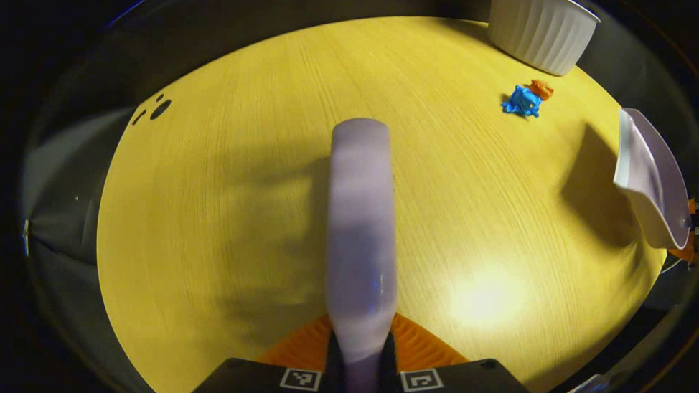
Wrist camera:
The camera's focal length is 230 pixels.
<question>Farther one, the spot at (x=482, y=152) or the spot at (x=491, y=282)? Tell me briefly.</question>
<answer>It would be the spot at (x=482, y=152).</answer>
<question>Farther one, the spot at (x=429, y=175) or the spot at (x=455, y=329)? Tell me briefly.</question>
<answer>It would be the spot at (x=429, y=175).</answer>
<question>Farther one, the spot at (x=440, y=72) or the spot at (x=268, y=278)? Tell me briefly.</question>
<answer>It would be the spot at (x=440, y=72).</answer>
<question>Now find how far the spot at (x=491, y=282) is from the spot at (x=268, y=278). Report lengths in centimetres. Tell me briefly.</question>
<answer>Just about 20.7 cm.</answer>
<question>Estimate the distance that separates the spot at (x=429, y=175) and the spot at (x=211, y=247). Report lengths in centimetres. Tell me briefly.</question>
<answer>Roughly 23.5 cm in a straight line.</answer>
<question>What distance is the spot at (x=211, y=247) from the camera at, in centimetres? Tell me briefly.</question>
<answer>I'd say 20.0 cm.</answer>
